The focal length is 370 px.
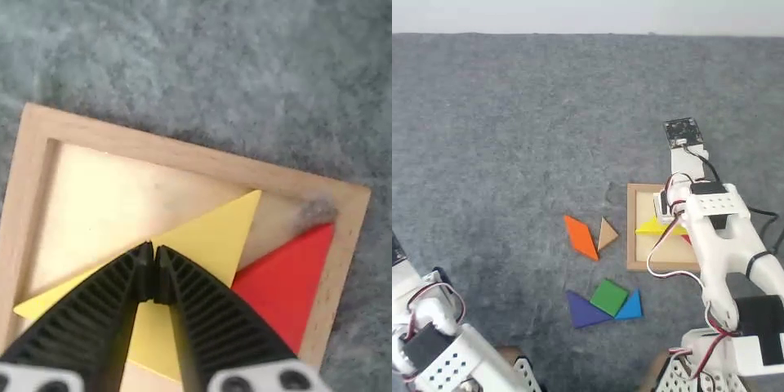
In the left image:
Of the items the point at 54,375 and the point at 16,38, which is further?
the point at 16,38

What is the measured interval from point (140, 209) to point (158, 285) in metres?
0.029

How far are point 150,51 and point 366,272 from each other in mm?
111

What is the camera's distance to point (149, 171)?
0.427 ft

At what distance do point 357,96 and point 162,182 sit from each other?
0.074 metres

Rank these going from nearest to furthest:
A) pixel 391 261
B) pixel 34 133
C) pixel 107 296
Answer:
pixel 107 296, pixel 34 133, pixel 391 261

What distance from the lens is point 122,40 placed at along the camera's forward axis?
0.125 meters

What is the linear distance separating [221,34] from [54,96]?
0.201 ft

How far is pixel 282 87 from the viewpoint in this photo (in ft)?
0.429

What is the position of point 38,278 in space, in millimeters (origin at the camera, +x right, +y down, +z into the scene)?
(-57, 30, 132)

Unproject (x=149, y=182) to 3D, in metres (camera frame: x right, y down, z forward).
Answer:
(-0.016, -0.005, 0.131)

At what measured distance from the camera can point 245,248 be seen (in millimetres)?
135

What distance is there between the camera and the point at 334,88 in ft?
0.432

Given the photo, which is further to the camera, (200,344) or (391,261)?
(391,261)

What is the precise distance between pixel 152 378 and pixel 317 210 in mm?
88

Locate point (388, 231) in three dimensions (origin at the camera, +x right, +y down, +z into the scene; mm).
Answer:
(69, 13, 140)

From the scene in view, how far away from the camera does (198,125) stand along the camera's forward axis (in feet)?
0.429

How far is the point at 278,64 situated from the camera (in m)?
0.130

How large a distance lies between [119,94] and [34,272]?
0.233 feet

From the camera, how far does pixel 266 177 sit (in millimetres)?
129

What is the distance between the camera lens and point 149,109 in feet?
0.423

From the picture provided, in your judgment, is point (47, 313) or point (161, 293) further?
point (161, 293)

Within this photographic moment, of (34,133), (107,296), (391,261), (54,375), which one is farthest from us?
(391,261)
